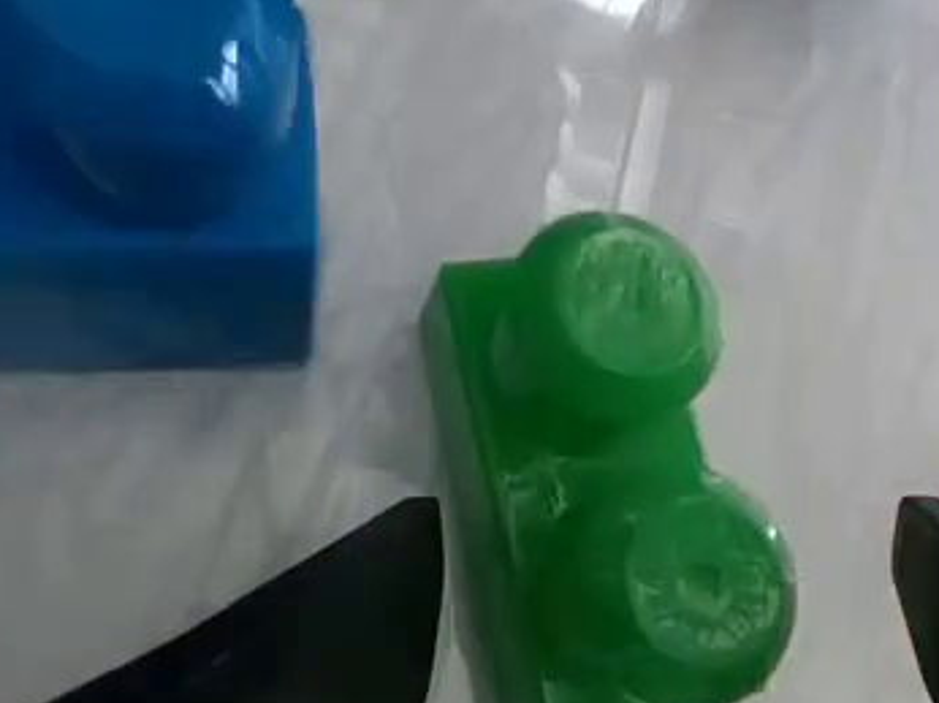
- If you tore the picture into two strips with a vertical tear separating the bigger blue block at [12, 169] from the green two-stud block at [603, 476], which strip would the green two-stud block at [603, 476] be on, the left or right strip?
A: left
B: right
- B: right
- When handing tools across in bottom-to-top image order, which of the green two-stud block at [603, 476] or the bigger blue block at [12, 169] passes over first?
A: the green two-stud block
B: the bigger blue block
- A: the green two-stud block
- Looking through the back of a transparency of this image, is the green two-stud block at [603, 476] on the right or left of the bigger blue block at [12, 169]?
A: right
B: left
- B: left
